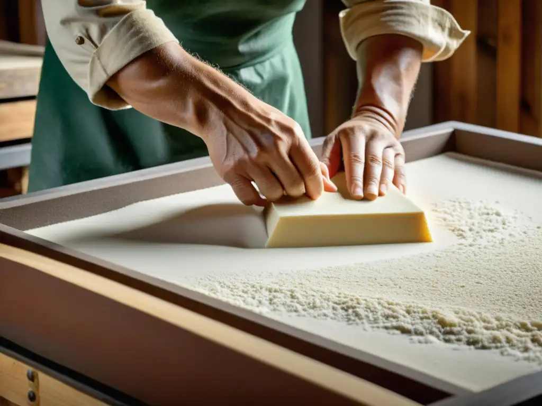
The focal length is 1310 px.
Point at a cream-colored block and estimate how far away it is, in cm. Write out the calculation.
Position in the image: (345, 221)
Endpoints: (266, 221), (425, 219)
Span in pixels = sqrt((425 - 266)^2 + (221 - 219)^2) = 159 px
True span: about 18.3 cm
Depth = focal length * true span / span in pixels = 1310 * 18.3 / 159 = 150.8 cm
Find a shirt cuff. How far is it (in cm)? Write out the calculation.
Position in the image: (123, 53)
Endpoints: (90, 98), (153, 13)
Span in pixels = sqrt((153 - 90)^2 + (98 - 13)^2) = 106 px
True span: about 12.6 cm
Depth = focal length * true span / span in pixels = 1310 * 12.6 / 106 = 155.7 cm
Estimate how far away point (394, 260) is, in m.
1.43
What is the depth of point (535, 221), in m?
1.55
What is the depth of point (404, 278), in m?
1.37
